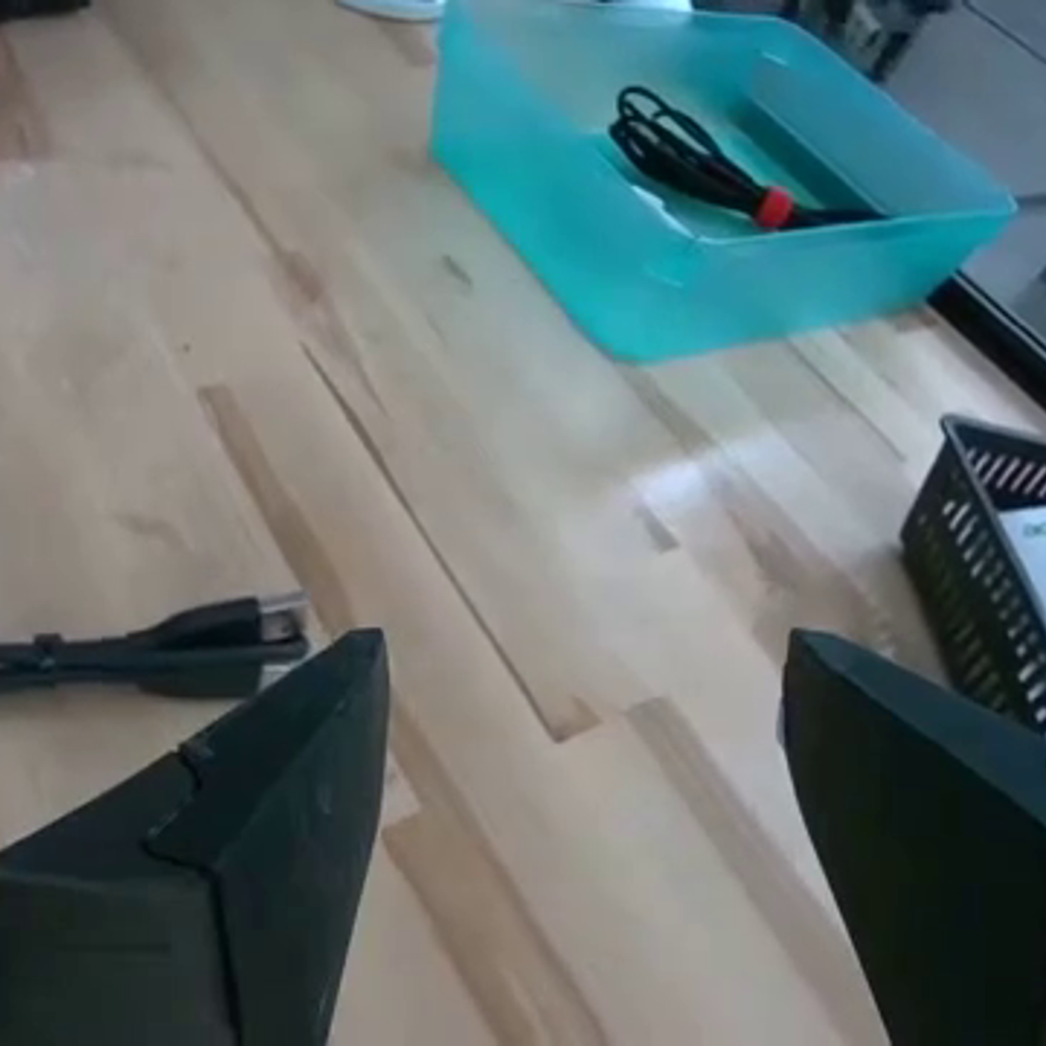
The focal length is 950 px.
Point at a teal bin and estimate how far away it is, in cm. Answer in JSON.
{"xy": [672, 277], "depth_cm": 35.6}
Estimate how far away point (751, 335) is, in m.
0.427
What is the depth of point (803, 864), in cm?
26.6
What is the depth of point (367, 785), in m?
0.094
